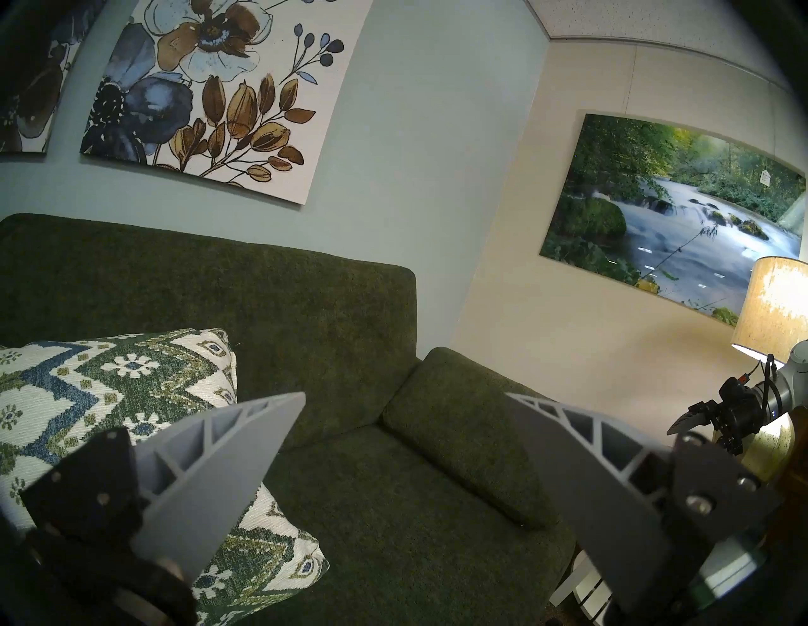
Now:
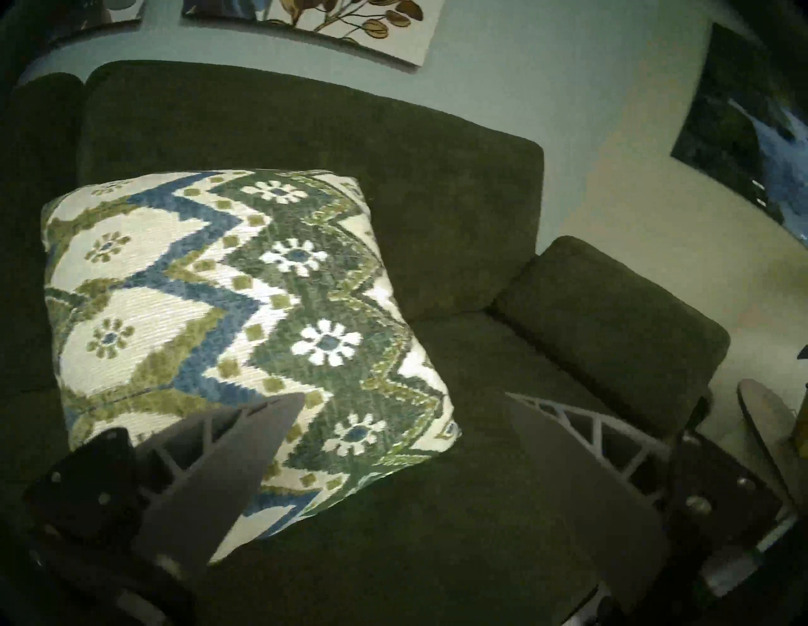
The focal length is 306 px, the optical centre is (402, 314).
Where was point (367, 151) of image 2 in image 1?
[237, 299]
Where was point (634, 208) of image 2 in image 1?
[513, 303]
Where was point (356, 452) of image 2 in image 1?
[208, 596]
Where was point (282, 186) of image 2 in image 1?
[137, 358]
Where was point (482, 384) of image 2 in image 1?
[362, 507]
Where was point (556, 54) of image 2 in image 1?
[428, 182]
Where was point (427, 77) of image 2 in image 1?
[311, 214]
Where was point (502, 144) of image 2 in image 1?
[372, 275]
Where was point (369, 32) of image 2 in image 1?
[253, 177]
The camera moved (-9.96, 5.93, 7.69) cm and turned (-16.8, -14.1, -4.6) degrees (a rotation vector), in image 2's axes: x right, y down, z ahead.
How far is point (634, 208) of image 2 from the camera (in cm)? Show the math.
In image 1: (513, 303)
Lens distortion: too large to triangulate
Estimated depth ≈ 137.0 cm
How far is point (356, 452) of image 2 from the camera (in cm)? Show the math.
In image 1: (208, 596)
Lens distortion: too large to triangulate
Estimated depth ≈ 26.5 cm
